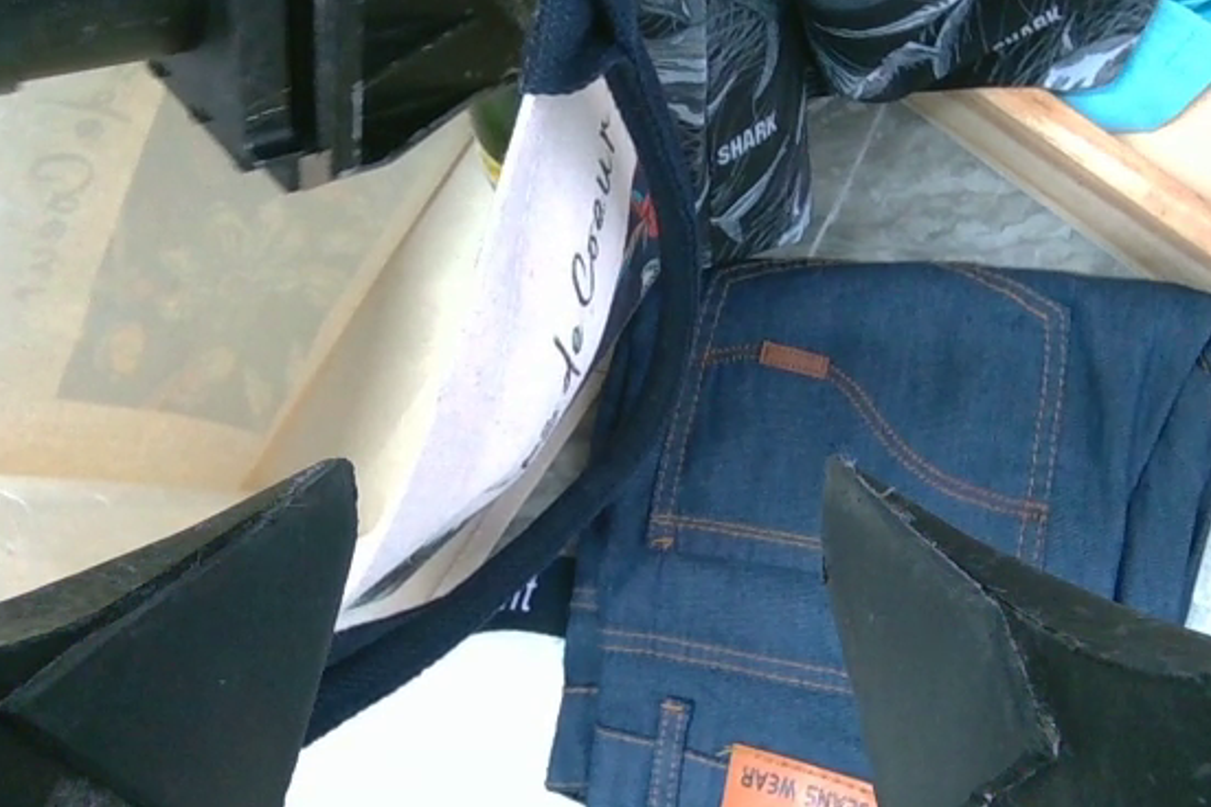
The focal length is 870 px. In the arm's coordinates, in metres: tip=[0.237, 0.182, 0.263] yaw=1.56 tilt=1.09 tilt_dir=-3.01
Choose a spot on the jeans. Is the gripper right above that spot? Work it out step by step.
Jeans: at (1043, 408)
Going straight down, the gripper lands at: (745, 521)
Gap right in the picture ≈ 0.120 m
Gap up in the picture ≈ 0.043 m
Picture right, in the arm's axes = (cos(yaw), sin(yaw)) = (cos(1.56), sin(1.56)) = (0.011, 1.000)
Picture up, in the arm's axes = (-sin(yaw), cos(yaw)) = (-1.000, 0.011)
Move = gap right × picture right + gap up × picture up = 0.120 × (0.011, 1.000) + 0.043 × (-1.000, 0.011) = (-0.042, 0.120) m
New position = tip + move = (0.237, 0.182) + (-0.042, 0.120) = (0.195, 0.302) m
Distance to move = √((-0.042)² + 0.120²) = 0.127 m
Lined up (within 0.02 m)? 0.127 ≥ 0.02, so no
